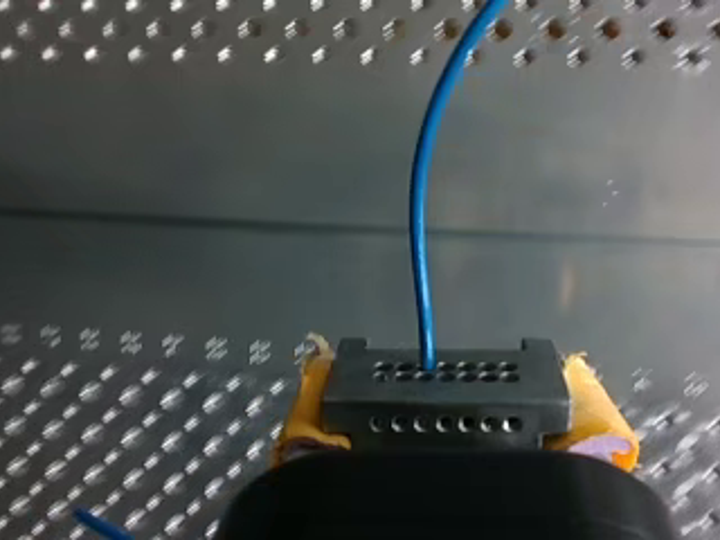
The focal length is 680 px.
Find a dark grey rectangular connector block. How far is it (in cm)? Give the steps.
Pixel: (489, 401)
Endpoints: (325, 394), (568, 394)
Apparent span = 568 - 325 = 243 px
Physical span ~ 3.9 cm
Depth = focal length * physical span / apparent span = 680 * 3.9 / 243 = 10.9 cm
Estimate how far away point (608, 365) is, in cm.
26.9
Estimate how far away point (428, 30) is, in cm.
26.2
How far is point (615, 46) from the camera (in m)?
0.253
